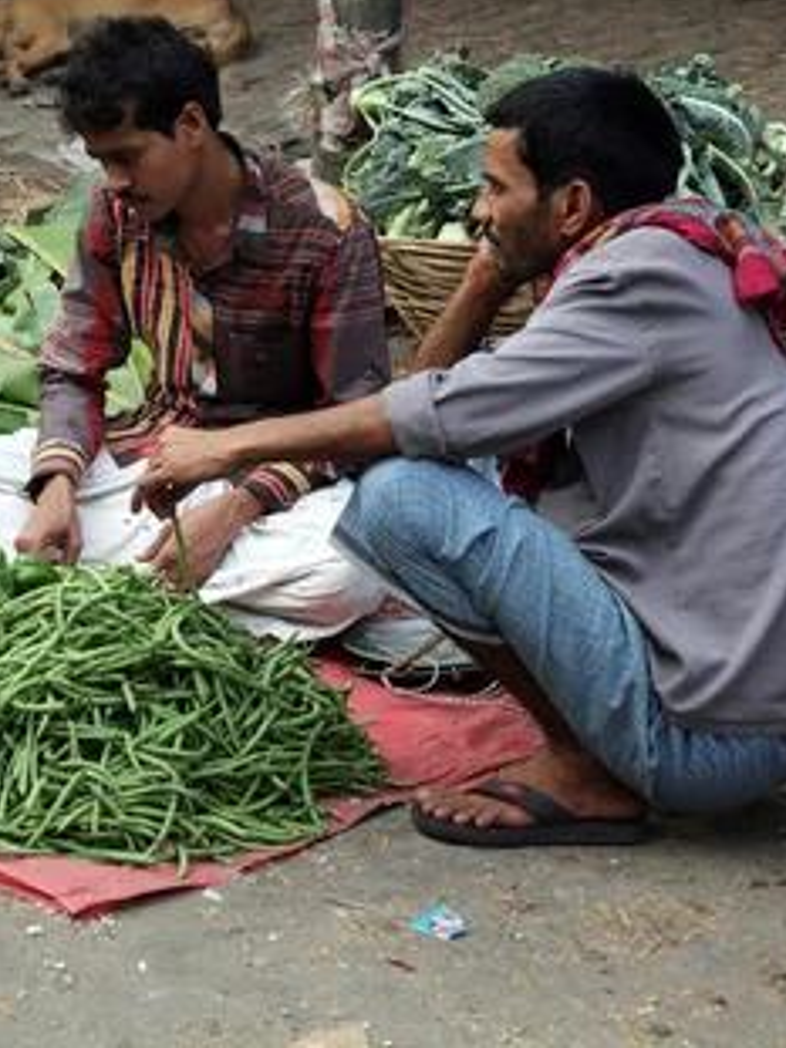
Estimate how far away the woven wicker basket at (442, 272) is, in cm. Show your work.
Edges: (384, 288), (533, 294)
True size ≈ 32.8 cm
Apparent size = √((533 − 384)² + (294 − 288)²) = 149 px
Focal length ≈ 2650 px
Depth = focal length × true size / apparent size = 2650 × 32.8 / 149 = 583.4 cm
